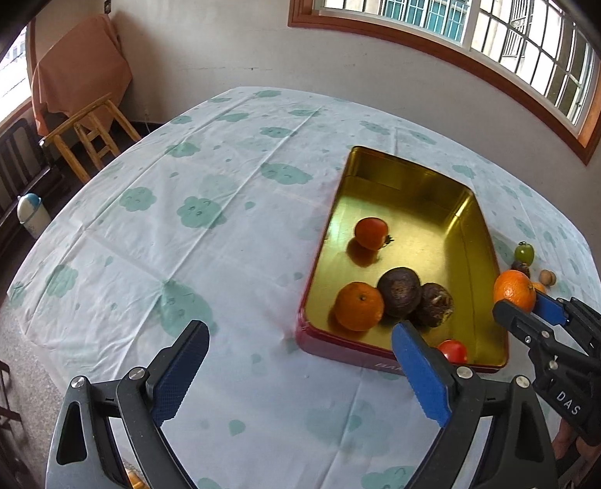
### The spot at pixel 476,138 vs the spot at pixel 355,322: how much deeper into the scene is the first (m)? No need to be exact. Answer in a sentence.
My estimate is 0.56 metres.

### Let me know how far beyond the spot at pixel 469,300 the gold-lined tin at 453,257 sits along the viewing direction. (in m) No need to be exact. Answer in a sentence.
The gold-lined tin at 453,257 sits 0.03 metres further back.

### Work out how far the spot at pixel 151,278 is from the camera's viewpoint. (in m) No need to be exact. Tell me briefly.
Roughly 0.19 metres.

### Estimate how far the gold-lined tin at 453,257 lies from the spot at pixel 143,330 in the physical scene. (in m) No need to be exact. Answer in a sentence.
My estimate is 0.32 metres.

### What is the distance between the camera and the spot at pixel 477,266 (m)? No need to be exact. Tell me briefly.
Roughly 0.21 metres.

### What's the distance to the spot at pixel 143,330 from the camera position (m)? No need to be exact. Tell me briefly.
Around 0.16 metres.

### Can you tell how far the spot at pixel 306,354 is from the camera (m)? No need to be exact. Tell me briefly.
Depth: 0.16 metres.

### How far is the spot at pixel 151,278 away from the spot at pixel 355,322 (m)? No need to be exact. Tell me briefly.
About 0.18 metres.

